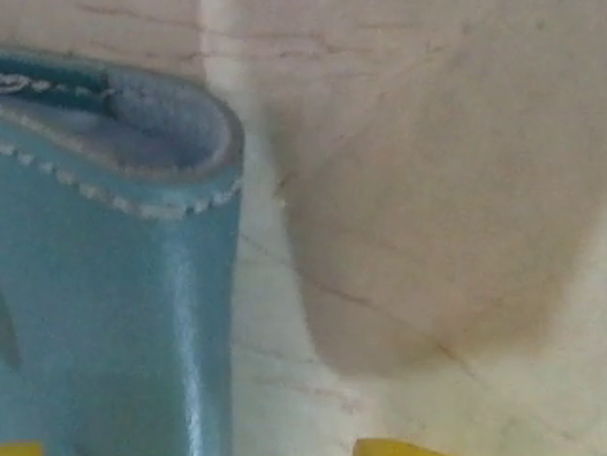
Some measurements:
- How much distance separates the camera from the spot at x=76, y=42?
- 8.5 centimetres
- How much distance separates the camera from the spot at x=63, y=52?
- 8.7 centimetres
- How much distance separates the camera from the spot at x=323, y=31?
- 7.4 centimetres
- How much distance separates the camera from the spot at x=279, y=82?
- 7.8 centimetres
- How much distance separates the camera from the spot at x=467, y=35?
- 6.9 centimetres
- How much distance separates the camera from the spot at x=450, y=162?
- 7.6 centimetres
